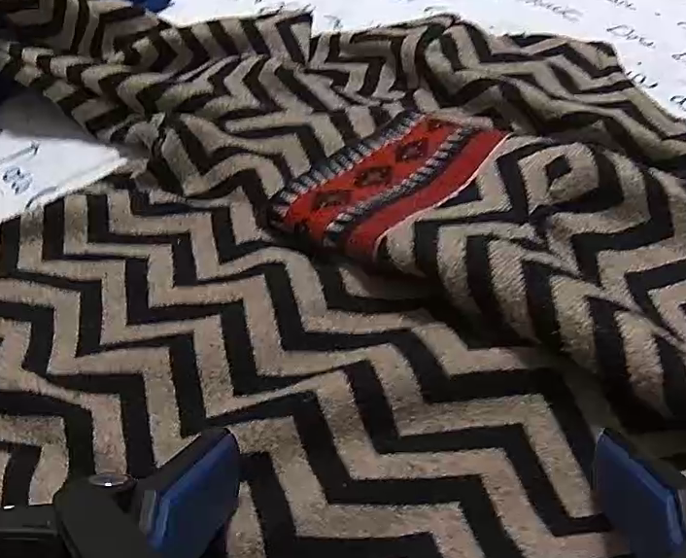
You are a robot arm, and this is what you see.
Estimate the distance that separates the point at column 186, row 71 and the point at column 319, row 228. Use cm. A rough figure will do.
approximately 17 cm
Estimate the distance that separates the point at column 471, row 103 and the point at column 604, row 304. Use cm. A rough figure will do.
approximately 16 cm
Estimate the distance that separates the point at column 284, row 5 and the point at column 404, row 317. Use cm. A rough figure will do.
approximately 31 cm
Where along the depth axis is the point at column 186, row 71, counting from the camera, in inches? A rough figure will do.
approximately 14 in
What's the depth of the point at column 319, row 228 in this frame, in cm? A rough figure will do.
approximately 23 cm
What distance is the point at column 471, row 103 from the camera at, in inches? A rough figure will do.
approximately 12 in
